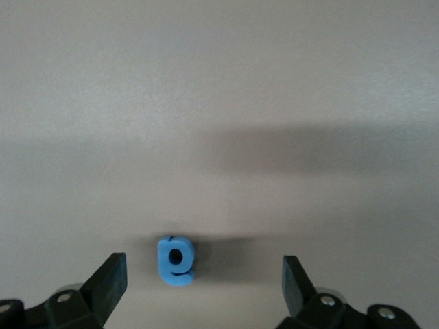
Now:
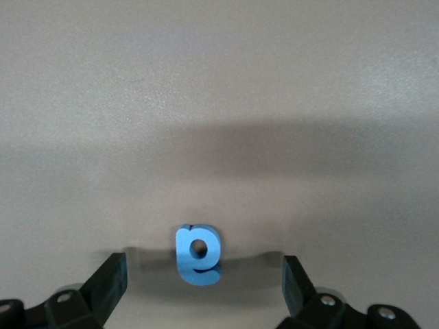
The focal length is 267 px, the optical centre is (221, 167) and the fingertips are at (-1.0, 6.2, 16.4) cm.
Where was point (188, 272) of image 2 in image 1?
[167, 274]
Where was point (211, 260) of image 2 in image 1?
[185, 265]
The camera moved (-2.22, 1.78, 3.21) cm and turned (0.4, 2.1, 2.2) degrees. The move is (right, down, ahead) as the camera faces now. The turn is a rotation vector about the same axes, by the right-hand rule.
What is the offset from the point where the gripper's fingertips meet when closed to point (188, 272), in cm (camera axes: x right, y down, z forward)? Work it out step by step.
Same point in image 1: (167, 274)
Lens distortion: small
With the camera's turn undone = (167, 274) rotated by (-0.4, -2.1, -2.2) degrees = (161, 279)
Shift in x = 161 - 188 = -27 px
Pixels from centre = 161 - 221 = -60 px
Depth = (focal length * move right - pixels from centre * move ahead) / shift = (267 * (-2.22) - (-60) * 3.21) / (-27) = (-592.74 - (-192.6)) / (-27) = -400.14 / (-27) = 14.8 cm
Right of the camera = (x - centre x) * depth / focal length = (188 - 221) * 14.8 / 267 = -1.8 cm
Down from the camera = (y - centre y) * depth / focal length = (272 - 167) * 14.8 / 267 = 5.8 cm
From the fingertips = (right, down, depth) - fingertips = (-1.8, 5.8, 14.8) - (-1.0, 6.2, 16.4) = (-0.8, -0.4, -1.6) cm
Between the fingers? yes
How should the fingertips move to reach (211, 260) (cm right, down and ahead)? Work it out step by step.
Same point in image 1: (185, 265)
Lens distortion: small
With the camera's turn undone = (185, 265) rotated by (-0.4, -2.1, -2.2) degrees = (179, 269)
Shift in x = 179 - 211 = -32 px
Pixels from centre = 179 - 221 = -42 px
Depth = (focal length * move right - pixels from centre * move ahead) / shift = (267 * (-2.22) - (-42) * 3.21) / (-32) = (-592.74 - (-134.82)) / (-32) = -457.92 / (-32) = 14.3 cm
Right of the camera = (x - centre x) * depth / focal length = (211 - 221) * 14.3 / 267 = -0.5 cm
Down from the camera = (y - centre y) * depth / focal length = (260 - 167) * 14.3 / 267 = 5.0 cm
From the fingertips = (right, down, depth) - fingertips = (-0.5, 5.0, 14.3) - (-1.0, 6.2, 16.4) = (0.5, -1.2, -2.1) cm
Between the fingers? maybe
